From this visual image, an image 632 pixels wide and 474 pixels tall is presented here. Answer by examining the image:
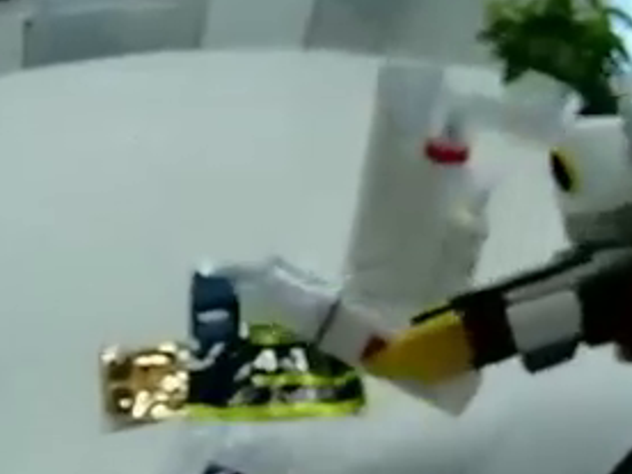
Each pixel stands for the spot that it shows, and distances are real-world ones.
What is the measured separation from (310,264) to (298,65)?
2.671ft

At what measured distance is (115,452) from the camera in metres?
0.248

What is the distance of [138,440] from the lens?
0.257 metres

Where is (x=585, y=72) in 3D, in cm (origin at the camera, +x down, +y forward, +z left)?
(-36.2, 86.1, -54.1)

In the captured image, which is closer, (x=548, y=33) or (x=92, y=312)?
(x=92, y=312)

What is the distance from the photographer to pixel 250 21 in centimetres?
276.1

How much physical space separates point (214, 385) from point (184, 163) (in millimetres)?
344

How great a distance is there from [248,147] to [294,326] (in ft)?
1.438

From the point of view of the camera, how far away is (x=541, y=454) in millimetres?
278

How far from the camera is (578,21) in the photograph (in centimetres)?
87.0

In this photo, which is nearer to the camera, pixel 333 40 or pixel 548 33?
pixel 548 33

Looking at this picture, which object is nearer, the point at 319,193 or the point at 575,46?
the point at 319,193

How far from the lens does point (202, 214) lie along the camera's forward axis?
18.92 inches

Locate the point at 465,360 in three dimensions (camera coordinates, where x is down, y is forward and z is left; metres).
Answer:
(0.054, 0.203, -0.066)

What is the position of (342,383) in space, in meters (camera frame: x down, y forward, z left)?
(0.097, 0.313, -0.016)

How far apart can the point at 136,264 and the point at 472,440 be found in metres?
0.302

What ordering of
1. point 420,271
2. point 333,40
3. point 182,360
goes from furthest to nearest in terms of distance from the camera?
point 333,40
point 420,271
point 182,360

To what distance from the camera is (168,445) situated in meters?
0.259

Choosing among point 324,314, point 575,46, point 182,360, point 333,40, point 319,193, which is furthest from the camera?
point 333,40

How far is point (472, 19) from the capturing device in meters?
2.530

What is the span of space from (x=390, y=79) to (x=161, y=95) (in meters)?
0.616

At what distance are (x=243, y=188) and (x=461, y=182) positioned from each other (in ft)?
0.864

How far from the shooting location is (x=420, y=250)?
0.376 m
